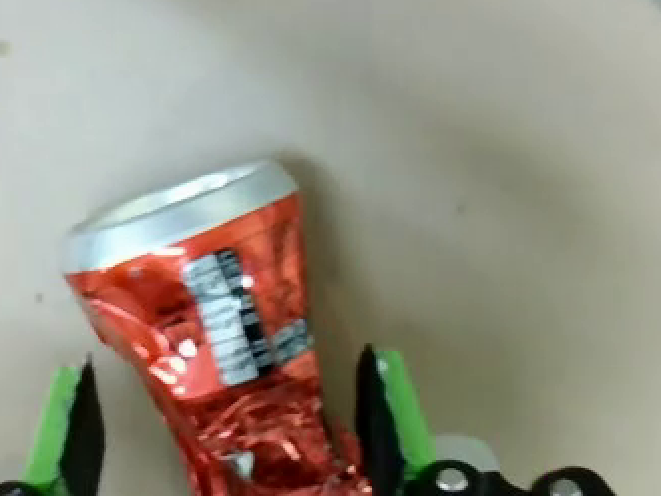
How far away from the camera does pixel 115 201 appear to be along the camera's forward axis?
0.165m

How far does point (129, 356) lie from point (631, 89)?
134 millimetres

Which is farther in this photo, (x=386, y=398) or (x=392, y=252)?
(x=392, y=252)

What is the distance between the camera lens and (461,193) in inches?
6.80

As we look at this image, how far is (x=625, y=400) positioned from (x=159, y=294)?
5.25 inches

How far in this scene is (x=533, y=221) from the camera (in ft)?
0.577

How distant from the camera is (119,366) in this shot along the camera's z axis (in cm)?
17.2

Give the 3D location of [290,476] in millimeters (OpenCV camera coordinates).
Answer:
(-7, 45, 139)

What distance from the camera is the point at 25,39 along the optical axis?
0.510ft

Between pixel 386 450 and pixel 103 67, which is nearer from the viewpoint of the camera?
pixel 386 450

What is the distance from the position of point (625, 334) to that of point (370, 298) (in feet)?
0.232

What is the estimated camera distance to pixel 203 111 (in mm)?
163

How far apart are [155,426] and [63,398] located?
0.163 feet

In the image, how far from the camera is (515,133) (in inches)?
6.74

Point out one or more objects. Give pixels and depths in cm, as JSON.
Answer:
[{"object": "crushed red can", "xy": [232, 372], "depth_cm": 12.5}]

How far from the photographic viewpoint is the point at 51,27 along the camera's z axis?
15.6cm

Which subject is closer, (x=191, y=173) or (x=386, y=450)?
(x=386, y=450)

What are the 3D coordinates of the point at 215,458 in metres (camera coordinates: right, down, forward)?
(-0.021, 0.041, 0.136)
